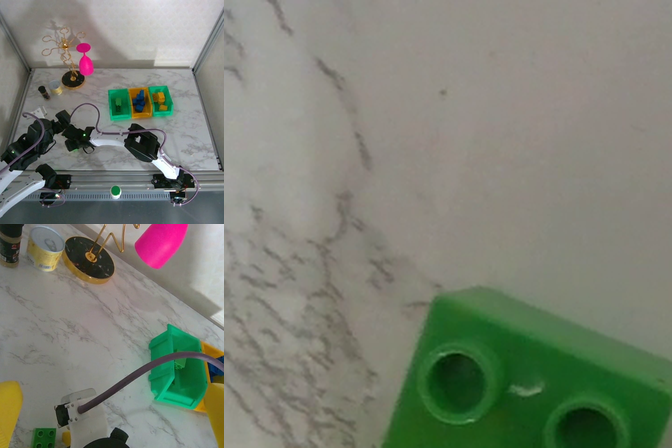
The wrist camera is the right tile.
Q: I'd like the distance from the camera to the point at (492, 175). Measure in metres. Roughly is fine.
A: Approximately 0.10 m.
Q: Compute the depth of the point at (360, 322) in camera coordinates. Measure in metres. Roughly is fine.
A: Approximately 0.11 m.
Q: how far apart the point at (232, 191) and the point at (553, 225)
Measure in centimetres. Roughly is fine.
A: Approximately 5 cm.
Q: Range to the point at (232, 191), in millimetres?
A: Approximately 119 mm.
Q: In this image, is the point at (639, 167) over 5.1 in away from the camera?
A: No.
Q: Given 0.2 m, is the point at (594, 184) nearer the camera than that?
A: Yes.
